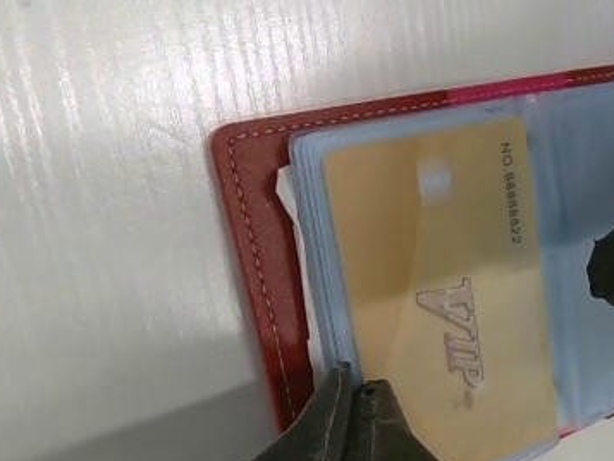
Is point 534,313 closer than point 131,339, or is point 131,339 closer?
point 131,339

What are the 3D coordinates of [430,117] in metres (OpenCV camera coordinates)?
(0.029, -0.026, 0.157)

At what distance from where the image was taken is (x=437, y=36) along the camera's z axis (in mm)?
167

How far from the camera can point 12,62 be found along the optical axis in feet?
0.424

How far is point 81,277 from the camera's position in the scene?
134mm

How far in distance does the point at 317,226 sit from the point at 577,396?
9.2cm

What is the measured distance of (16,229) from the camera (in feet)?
0.424

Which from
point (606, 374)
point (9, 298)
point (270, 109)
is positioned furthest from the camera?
point (606, 374)

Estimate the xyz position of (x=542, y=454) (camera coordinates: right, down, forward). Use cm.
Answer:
(6.4, 6.1, 17.2)

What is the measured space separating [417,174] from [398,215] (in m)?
0.010

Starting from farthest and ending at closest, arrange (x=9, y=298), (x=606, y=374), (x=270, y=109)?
(x=606, y=374), (x=270, y=109), (x=9, y=298)

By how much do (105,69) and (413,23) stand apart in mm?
71

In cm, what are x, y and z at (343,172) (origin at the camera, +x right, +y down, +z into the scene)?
(0.8, -1.2, 14.7)

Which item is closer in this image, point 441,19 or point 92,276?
point 92,276

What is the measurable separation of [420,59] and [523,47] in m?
0.034

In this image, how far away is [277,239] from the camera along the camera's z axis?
0.484 ft

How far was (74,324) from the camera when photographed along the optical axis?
13.3 centimetres

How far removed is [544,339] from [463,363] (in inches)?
1.06

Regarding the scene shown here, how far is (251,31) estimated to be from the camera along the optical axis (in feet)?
0.484

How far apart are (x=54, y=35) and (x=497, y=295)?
0.110 meters

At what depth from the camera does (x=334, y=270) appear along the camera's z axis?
146 millimetres

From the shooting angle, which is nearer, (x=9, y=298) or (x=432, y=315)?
(x=9, y=298)

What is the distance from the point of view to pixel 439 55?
16.7 cm
